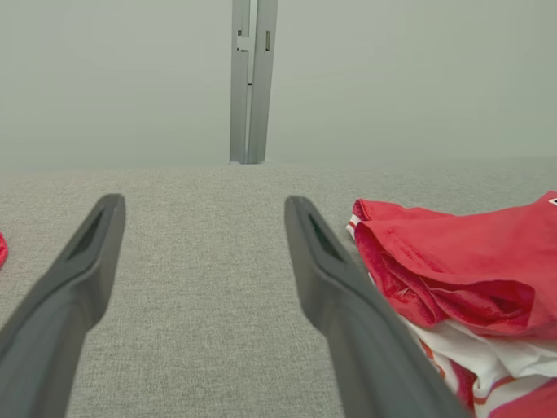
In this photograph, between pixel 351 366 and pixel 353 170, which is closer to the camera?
pixel 351 366

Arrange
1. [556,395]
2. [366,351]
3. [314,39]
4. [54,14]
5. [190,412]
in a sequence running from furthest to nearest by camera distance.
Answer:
[314,39] > [54,14] > [556,395] > [190,412] > [366,351]

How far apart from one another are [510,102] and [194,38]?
2.230 feet

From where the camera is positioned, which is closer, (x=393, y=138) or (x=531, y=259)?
(x=531, y=259)

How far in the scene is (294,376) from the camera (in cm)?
25.4

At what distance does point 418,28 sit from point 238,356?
76.0cm

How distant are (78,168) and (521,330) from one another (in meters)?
0.784

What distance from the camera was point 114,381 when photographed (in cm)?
23.0

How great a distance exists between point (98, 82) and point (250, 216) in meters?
0.509

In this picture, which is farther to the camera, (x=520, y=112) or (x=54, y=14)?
(x=520, y=112)

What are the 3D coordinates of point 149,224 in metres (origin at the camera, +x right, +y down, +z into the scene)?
(-0.123, 0.015, 0.367)

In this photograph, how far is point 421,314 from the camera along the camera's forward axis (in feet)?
0.939

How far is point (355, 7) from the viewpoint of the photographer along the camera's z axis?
756 mm

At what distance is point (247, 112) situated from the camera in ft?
2.651

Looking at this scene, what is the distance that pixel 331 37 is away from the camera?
77.4 cm

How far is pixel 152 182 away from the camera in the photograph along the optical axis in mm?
453

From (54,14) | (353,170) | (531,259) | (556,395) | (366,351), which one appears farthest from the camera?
(54,14)

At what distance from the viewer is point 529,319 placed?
0.767ft

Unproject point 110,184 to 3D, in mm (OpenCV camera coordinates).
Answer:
(-197, -29, 441)

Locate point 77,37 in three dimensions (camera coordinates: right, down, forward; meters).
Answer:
(-0.365, -0.318, 0.655)

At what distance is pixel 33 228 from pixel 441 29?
0.808 m

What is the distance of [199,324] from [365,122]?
70.2 centimetres

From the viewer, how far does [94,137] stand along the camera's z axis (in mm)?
755
